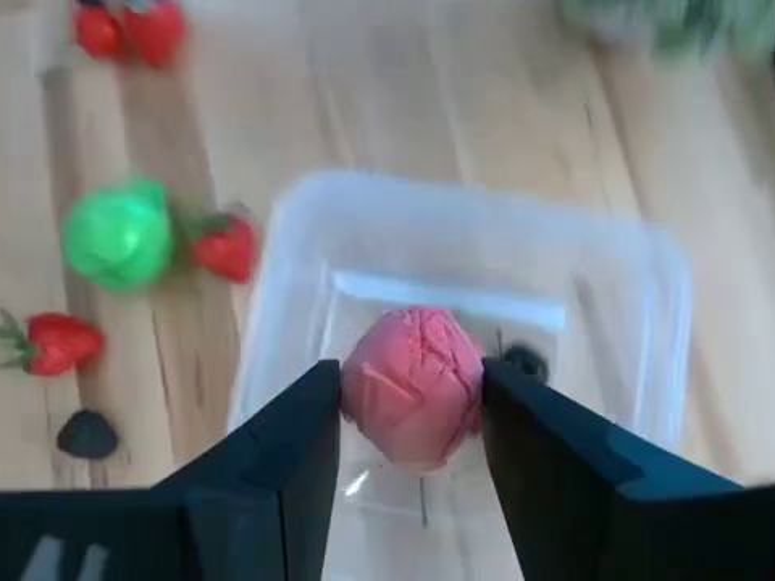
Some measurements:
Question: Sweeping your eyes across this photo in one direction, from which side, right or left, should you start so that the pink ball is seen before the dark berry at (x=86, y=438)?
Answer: right

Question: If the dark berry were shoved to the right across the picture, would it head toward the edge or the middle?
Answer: the middle

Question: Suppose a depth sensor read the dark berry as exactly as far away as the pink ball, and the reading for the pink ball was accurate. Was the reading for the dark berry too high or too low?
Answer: too low

